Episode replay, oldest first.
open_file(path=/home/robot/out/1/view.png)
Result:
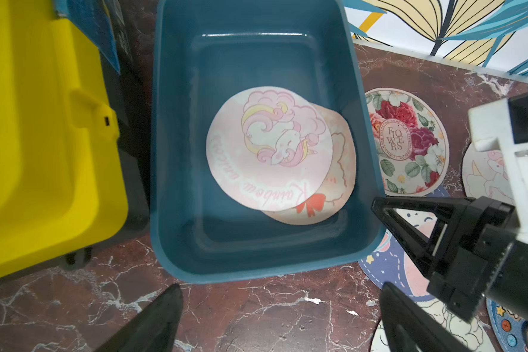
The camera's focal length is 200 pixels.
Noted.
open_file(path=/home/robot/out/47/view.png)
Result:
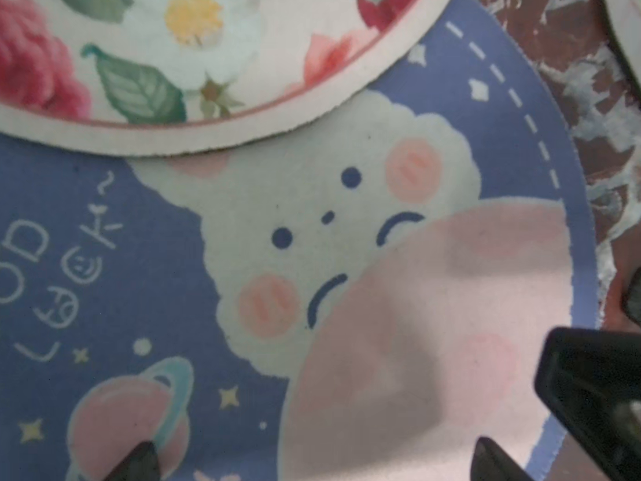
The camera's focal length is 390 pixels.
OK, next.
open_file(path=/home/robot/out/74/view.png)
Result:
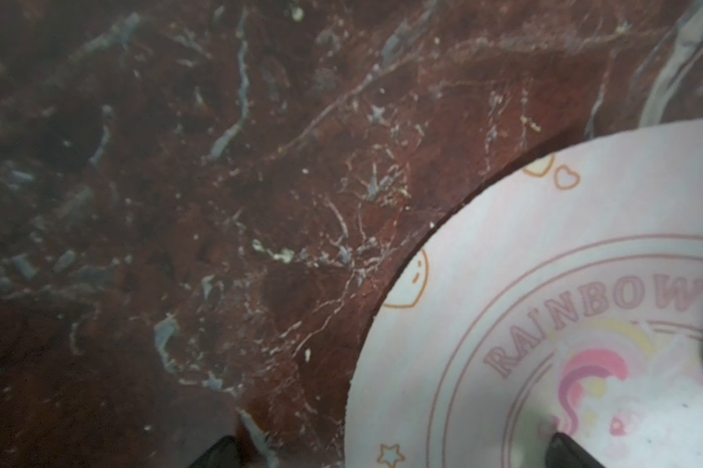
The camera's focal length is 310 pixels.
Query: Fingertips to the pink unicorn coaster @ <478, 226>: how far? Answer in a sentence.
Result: The gap is 7cm.
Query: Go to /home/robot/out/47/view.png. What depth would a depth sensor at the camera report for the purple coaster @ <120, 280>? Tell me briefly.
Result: 9cm.
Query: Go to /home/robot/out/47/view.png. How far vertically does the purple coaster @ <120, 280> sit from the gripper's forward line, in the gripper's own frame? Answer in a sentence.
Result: Nudge it 4cm up.
